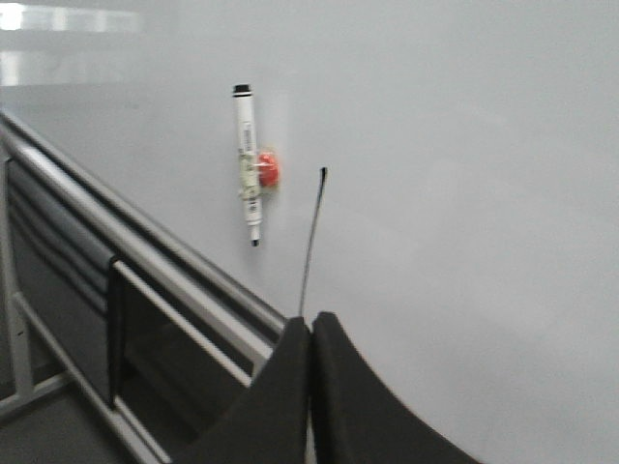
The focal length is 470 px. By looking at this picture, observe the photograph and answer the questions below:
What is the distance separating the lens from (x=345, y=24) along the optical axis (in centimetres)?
33.1

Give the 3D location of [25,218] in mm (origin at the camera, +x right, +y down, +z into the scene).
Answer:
(-520, -6, 864)

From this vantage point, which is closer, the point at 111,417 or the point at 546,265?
the point at 546,265

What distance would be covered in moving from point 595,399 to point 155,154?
0.456 metres

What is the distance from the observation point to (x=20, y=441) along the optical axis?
1.164m

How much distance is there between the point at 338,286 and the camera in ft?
1.286

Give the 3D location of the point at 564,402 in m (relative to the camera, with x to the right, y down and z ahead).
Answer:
(0.154, 0.111, 0.294)

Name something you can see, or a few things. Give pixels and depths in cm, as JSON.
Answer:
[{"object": "whiteboard", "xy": [465, 145], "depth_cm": 29.4}]

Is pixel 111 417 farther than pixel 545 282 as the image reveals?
Yes

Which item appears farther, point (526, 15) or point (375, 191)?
point (375, 191)

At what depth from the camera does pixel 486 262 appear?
0.303 metres

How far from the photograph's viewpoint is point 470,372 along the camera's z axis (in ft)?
1.083

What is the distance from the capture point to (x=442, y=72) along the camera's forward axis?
293mm

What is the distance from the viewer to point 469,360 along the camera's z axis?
0.328 meters

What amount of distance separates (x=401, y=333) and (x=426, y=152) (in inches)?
5.49

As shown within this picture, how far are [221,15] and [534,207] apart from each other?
0.300m

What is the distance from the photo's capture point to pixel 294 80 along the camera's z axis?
372 millimetres

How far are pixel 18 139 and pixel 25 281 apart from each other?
0.972 ft
